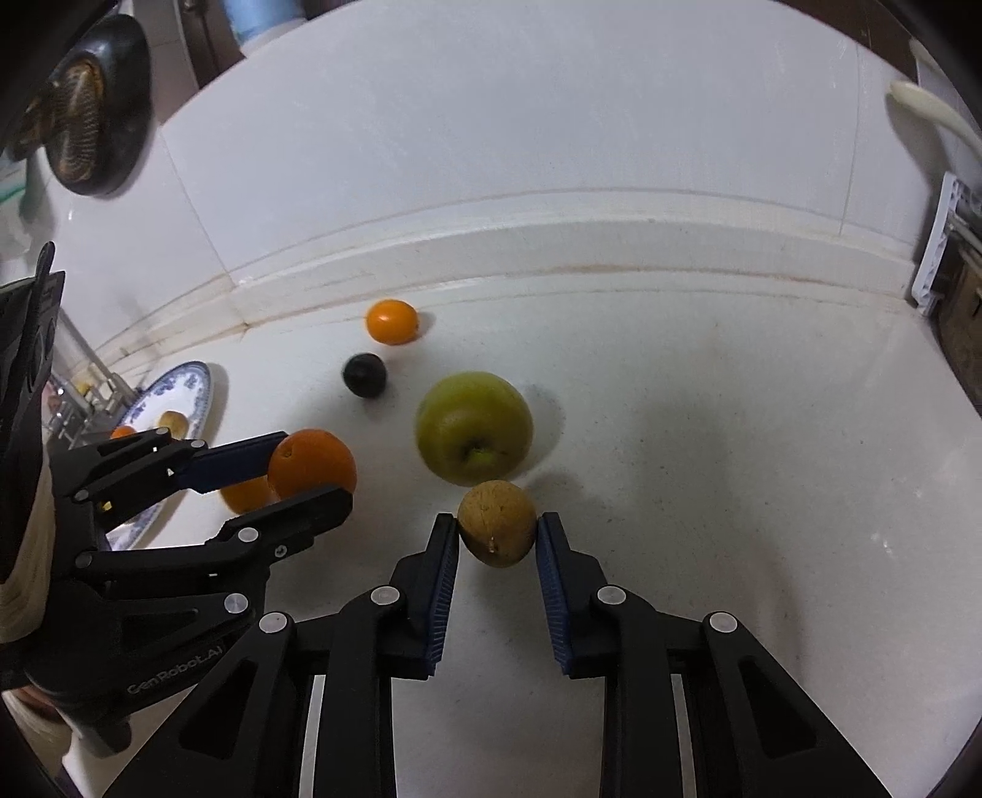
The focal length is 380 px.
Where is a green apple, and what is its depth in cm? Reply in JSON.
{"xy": [472, 419], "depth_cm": 13.9}
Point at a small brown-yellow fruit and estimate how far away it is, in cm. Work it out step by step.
Location: (496, 514)
Edge pixels: (468, 492), (528, 552)
Apparent size = √((528 - 468)² + (552 - 492)²) = 85 px
Actual size ≈ 2.6 cm
Distance from the camera = focal length × actual size / apparent size = 380 × 2.6 / 85 = 11.6 cm
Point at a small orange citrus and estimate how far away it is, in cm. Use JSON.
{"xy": [308, 458], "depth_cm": 13.4}
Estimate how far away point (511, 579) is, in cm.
14.0
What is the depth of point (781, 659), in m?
0.09
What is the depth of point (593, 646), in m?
0.06
